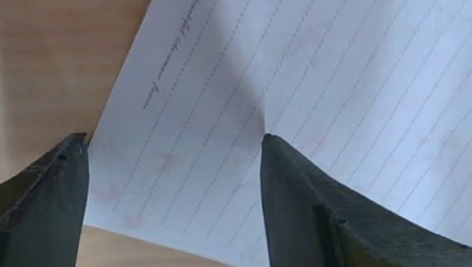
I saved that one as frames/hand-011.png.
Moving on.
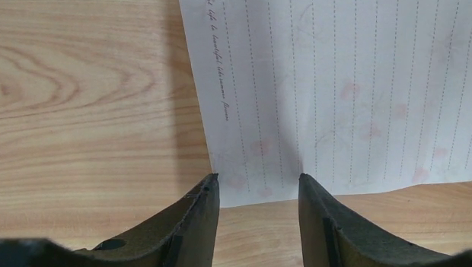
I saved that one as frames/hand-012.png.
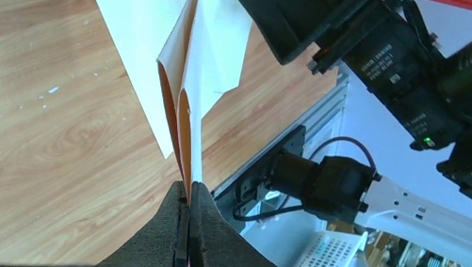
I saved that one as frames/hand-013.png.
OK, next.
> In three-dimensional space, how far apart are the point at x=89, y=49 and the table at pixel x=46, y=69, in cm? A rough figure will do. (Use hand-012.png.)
Around 2 centimeters.
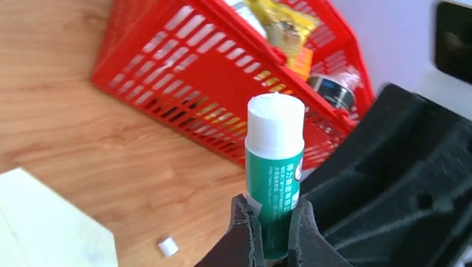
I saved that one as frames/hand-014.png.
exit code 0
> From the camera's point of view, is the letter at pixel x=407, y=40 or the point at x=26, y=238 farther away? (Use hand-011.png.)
The letter at pixel x=407, y=40.
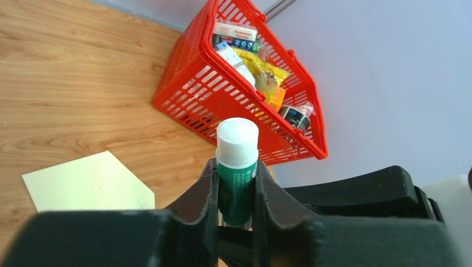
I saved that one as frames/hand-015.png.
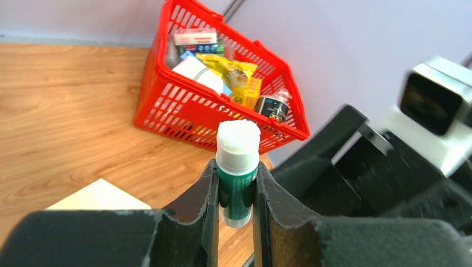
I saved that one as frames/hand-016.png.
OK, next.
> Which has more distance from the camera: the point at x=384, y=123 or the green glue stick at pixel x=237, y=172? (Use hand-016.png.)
The point at x=384, y=123.
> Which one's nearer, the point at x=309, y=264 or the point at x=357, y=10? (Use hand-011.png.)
The point at x=309, y=264.
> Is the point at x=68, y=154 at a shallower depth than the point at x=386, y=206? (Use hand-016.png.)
No.
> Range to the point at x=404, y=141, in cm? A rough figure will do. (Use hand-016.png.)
Around 18 centimeters.
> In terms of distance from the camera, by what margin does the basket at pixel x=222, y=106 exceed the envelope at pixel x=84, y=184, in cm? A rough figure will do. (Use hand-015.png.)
Around 13 centimeters.
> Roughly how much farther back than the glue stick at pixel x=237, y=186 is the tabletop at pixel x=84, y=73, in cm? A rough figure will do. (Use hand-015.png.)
Around 36 centimeters.
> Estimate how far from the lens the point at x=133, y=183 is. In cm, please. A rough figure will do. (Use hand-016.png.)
Around 54 centimeters.
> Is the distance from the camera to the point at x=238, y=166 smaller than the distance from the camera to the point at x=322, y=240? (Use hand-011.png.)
No.
